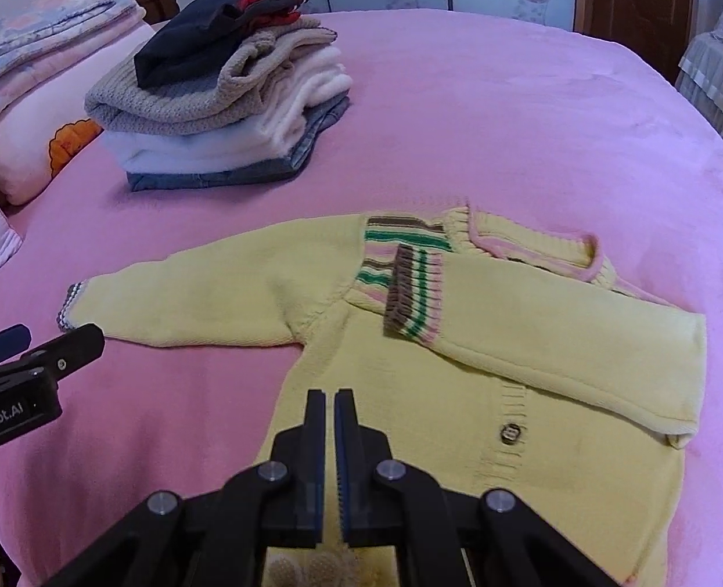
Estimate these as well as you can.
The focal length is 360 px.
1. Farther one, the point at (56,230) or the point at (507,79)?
The point at (507,79) is deeper.
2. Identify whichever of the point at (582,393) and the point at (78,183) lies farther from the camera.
It's the point at (78,183).
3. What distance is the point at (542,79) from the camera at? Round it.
Estimated at 21 in.
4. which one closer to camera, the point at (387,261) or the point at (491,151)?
The point at (387,261) is the nearer one.
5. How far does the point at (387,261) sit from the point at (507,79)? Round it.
20 in or so.
